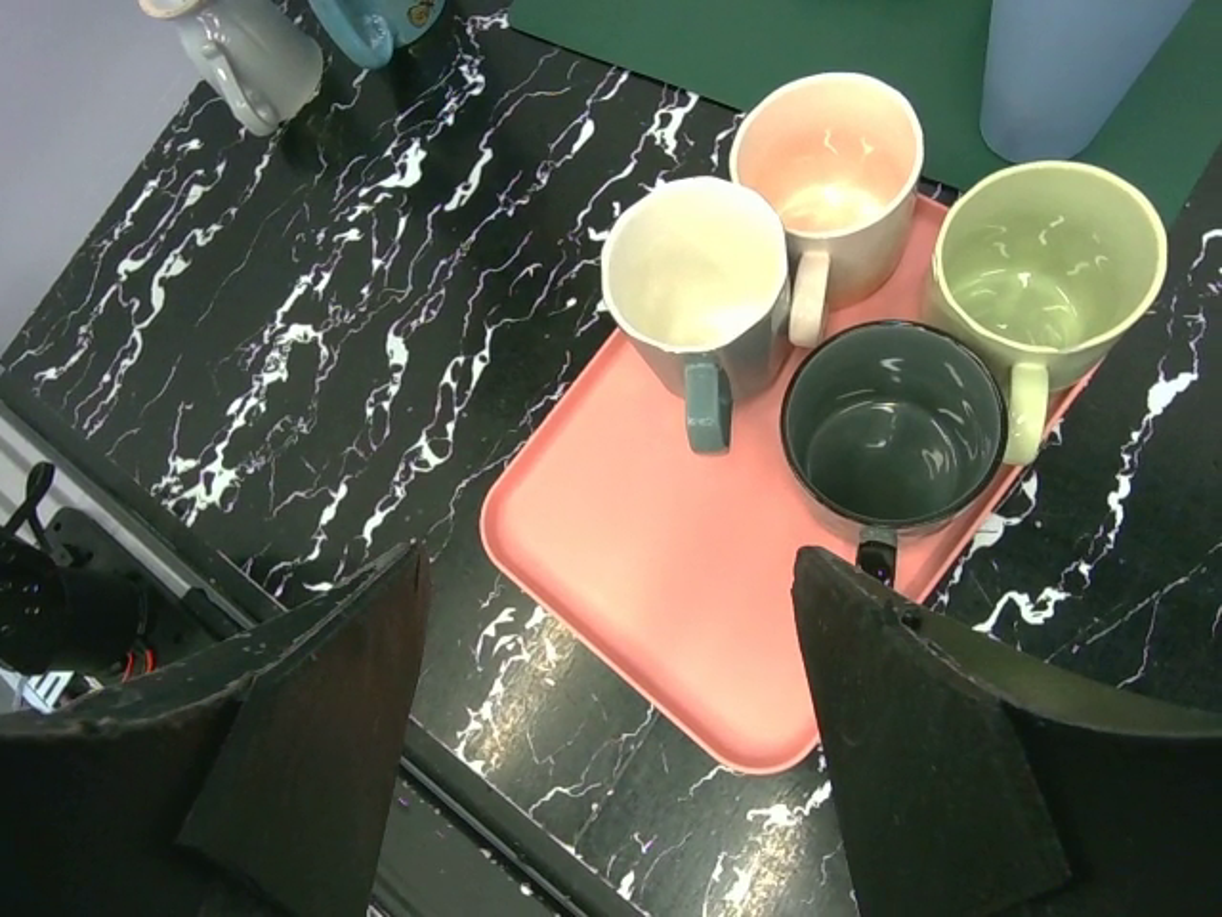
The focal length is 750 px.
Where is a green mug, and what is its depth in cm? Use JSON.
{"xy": [1051, 253], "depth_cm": 35.2}
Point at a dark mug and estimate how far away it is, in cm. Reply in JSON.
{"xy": [892, 411], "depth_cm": 37.9}
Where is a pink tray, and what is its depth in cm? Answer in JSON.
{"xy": [655, 545], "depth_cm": 40.8}
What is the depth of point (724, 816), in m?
0.369
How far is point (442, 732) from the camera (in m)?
0.417
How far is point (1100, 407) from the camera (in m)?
0.370
